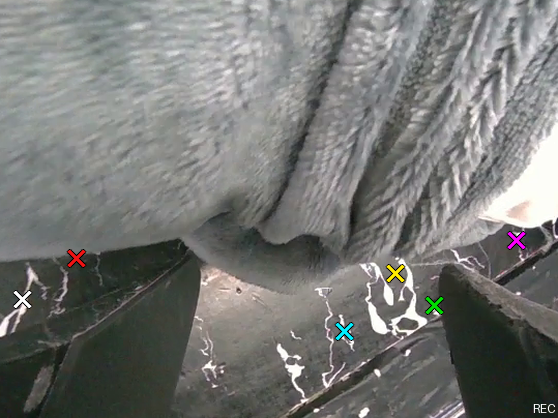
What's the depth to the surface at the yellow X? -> Roughly 298 millimeters
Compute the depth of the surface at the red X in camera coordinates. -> Roughly 250 millimeters
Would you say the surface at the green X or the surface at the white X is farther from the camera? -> The surface at the green X
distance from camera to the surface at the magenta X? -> Roughly 325 millimeters
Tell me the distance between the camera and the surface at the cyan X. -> Roughly 291 millimeters
